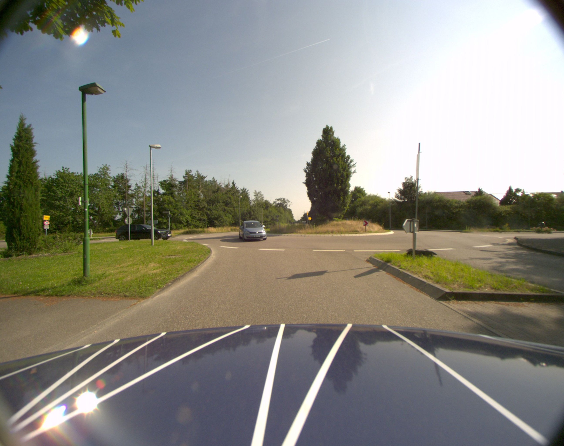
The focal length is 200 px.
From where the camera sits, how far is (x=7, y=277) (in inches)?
256

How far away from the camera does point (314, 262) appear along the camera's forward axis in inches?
311

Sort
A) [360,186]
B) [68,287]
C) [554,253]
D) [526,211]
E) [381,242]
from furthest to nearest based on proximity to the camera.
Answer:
1. [360,186]
2. [526,211]
3. [381,242]
4. [554,253]
5. [68,287]

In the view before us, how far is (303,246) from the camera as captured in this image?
12377 mm

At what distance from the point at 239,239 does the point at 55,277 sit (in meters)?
12.4

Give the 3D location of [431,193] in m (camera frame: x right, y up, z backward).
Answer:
(25.12, 5.31, -33.52)

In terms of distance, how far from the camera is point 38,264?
872 centimetres

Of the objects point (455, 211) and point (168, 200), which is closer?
point (455, 211)

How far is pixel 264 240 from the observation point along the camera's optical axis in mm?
15301

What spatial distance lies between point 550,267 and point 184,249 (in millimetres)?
15203

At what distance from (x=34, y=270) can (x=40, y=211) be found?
5021mm

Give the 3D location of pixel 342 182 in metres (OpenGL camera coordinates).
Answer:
(6.46, 4.58, -21.41)

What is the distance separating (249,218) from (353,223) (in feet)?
112

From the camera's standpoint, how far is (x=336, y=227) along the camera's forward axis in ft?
67.5

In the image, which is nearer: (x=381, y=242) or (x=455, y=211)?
(x=381, y=242)

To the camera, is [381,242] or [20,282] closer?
[20,282]

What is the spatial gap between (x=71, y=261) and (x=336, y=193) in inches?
799

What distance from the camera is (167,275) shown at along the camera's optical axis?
19.0 feet

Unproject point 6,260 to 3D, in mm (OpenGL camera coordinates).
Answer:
(-13127, -1658, -9396)

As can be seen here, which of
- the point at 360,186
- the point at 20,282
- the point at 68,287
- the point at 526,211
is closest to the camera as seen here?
the point at 68,287

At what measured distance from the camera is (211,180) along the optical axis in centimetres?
6890

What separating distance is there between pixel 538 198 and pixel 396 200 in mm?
21085

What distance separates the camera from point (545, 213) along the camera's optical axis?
3135 centimetres
